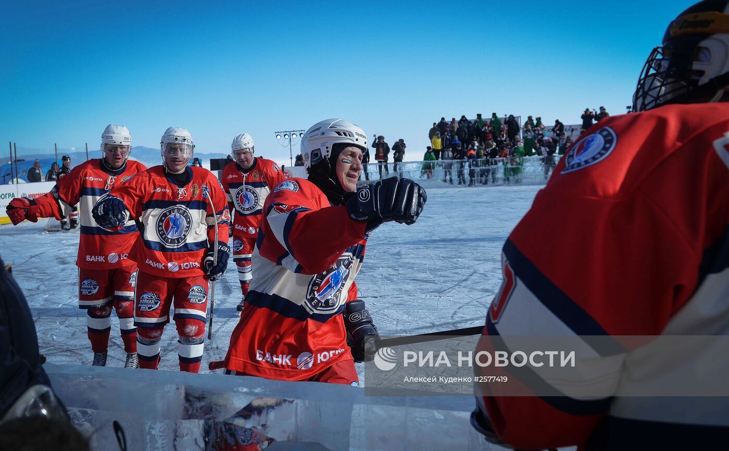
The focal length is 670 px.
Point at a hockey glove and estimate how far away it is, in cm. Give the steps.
Pixel: (360, 332)
Endpoints: (353, 301), (366, 361)
Span in pixels = √((366 − 353)² + (361 − 301)²) = 61 px
Actual span ≈ 26.5 cm
Depth = focal length × actual span ÷ span in pixels = 670 × 26.5 ÷ 61 = 291.1 cm
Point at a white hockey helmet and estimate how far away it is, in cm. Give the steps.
Pixel: (329, 138)
Endpoints: (301, 150), (361, 128)
Span in pixels = √((361 − 301)² + (150 − 128)²) = 64 px
Actual span ≈ 25.8 cm
Depth = focal length × actual span ÷ span in pixels = 670 × 25.8 ÷ 64 = 270.1 cm
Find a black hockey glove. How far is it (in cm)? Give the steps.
Pixel: (386, 202)
Endpoints: (347, 207), (427, 197)
Span in pixels = √((427 − 347)² + (207 − 197)²) = 81 px
Actual span ≈ 24.5 cm
Depth = focal length × actual span ÷ span in pixels = 670 × 24.5 ÷ 81 = 202.7 cm
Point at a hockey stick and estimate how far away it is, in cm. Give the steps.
Pixel: (214, 258)
Endpoints: (205, 185), (211, 338)
Span in pixels = √((211 − 205)² + (338 − 185)²) = 153 px
Actual span ≈ 95.7 cm
Depth = focal length × actual span ÷ span in pixels = 670 × 95.7 ÷ 153 = 419.1 cm
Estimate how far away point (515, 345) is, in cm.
131.5
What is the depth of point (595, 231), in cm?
123.2
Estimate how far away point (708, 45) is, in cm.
140.7
